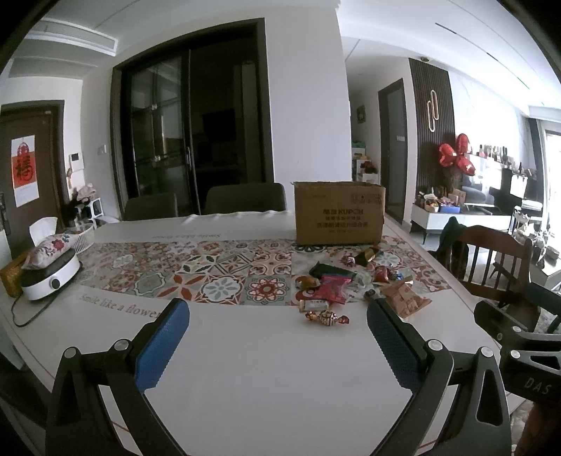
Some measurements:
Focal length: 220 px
I want the depth gap: how far behind the point at (213, 336) is the point at (328, 295) in centimetres? 5 centimetres farther.
hey which is further back, the point at (113, 282) or the point at (181, 154) The point at (181, 154) sits farther back.
is the point at (120, 119) further away than 310 centimetres from cam
Yes or no? No.
If you measured straight from the point at (120, 119) to the point at (328, 295) with a ruler, what would you get in centimetres? It comes to 233 centimetres.
What's the depth to the point at (177, 94) in centimetres? Depth: 142 centimetres.
Range to the point at (275, 92) in centimetres? Roughly 131 centimetres.
